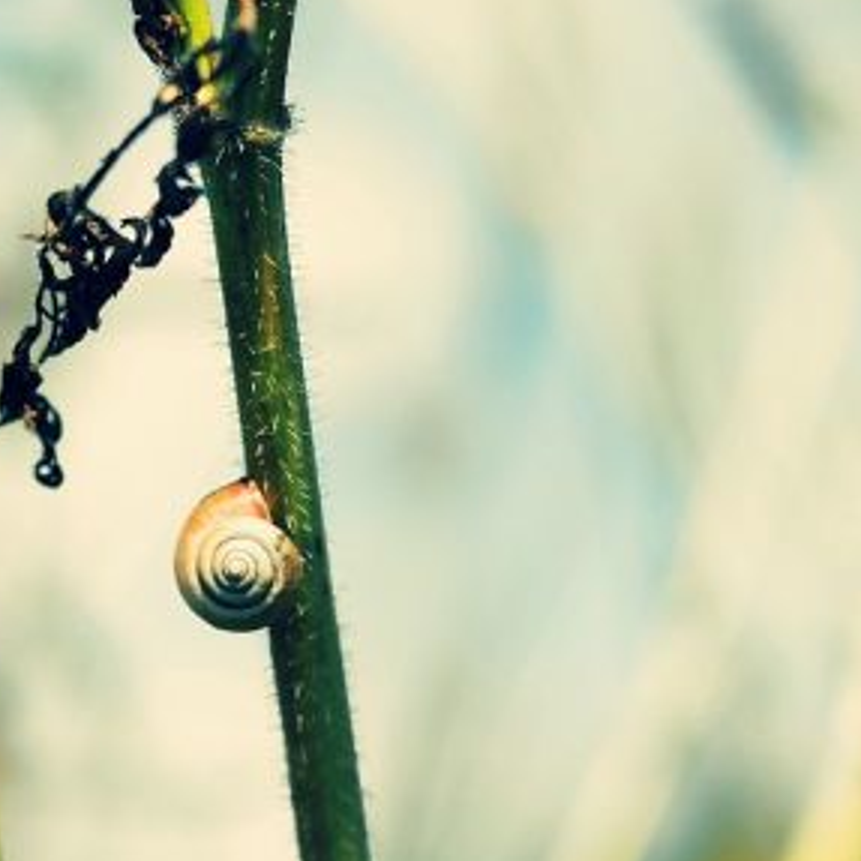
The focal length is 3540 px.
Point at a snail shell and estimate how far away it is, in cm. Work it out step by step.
Position in the image: (235, 559)
Edge pixels: (226, 487), (247, 631)
Span in the image = sqrt((247 - 226)**2 + (631 - 487)**2) = 146 px
True span ~ 1.1 cm
Distance from the camera = focal length * true span / span in the image = 3540 * 1.1 / 146 = 26.7 cm
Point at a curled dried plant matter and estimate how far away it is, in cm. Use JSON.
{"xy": [175, 187], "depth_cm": 29.4}
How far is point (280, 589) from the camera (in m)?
0.280
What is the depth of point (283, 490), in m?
0.276
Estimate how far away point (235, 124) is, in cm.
28.0
